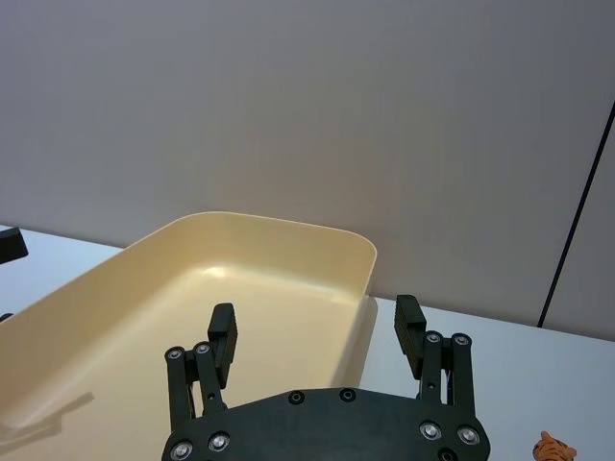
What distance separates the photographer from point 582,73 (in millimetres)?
320

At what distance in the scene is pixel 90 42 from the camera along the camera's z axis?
42.7cm

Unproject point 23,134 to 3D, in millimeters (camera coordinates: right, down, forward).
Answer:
(-390, -131, 510)

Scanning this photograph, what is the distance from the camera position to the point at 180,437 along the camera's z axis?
105 mm

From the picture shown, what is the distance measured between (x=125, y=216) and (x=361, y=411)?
19.93 inches

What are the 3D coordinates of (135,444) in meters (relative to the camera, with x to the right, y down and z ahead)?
(-0.133, 0.164, 0.286)

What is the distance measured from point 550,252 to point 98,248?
0.586 m

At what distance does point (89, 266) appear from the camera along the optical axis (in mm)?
512

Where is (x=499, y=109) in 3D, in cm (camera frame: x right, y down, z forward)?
(17.8, -11.4, 35.2)

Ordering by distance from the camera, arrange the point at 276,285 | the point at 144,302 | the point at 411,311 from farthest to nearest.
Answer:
the point at 276,285 → the point at 144,302 → the point at 411,311

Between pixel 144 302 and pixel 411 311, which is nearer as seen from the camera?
pixel 411 311

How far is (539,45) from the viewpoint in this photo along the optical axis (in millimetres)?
319

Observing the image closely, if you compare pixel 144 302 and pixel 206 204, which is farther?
pixel 206 204

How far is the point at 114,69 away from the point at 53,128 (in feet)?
0.448

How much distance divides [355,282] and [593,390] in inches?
9.78

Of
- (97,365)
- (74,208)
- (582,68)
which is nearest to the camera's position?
(582,68)

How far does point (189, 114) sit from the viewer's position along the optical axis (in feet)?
1.435

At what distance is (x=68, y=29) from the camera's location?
0.426 metres

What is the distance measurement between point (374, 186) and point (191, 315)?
0.817ft

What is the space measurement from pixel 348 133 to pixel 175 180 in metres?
0.231

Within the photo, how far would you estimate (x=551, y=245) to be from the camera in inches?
15.64

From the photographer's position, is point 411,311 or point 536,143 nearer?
point 411,311

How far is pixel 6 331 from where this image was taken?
0.963 feet
